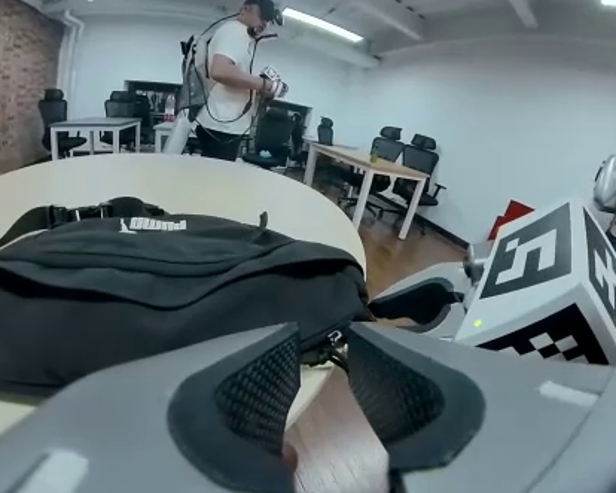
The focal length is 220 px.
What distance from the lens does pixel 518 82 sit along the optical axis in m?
1.459

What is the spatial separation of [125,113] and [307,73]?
3.433 metres

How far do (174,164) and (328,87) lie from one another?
4.543 metres

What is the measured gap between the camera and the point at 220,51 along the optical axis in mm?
840

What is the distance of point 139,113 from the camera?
319.3 cm

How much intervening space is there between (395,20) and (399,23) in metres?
0.089

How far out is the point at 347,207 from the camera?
297.5 cm

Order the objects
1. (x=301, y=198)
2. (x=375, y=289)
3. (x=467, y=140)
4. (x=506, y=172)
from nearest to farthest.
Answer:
(x=301, y=198), (x=375, y=289), (x=506, y=172), (x=467, y=140)

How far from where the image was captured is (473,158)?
220.1 centimetres

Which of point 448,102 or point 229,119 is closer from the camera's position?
point 229,119

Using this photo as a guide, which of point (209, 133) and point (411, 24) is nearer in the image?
point (209, 133)

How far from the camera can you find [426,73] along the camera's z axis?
2517 millimetres

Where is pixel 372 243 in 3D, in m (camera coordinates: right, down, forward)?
(0.639, -0.023, 2.173)

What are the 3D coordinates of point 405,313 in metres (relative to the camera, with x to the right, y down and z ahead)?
(0.098, 0.070, 0.215)

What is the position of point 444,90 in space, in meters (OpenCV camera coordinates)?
(1.877, -2.129, 2.333)

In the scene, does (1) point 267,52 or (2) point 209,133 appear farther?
(1) point 267,52

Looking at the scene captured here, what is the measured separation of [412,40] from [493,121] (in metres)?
1.988

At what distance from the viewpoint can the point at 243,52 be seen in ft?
2.942

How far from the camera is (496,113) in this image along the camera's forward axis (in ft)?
5.941

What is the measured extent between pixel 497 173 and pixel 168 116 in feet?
11.740

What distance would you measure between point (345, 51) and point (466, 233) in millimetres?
3719

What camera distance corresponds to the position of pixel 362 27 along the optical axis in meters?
2.864

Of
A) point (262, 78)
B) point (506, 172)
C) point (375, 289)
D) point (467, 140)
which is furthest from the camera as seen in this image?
point (467, 140)
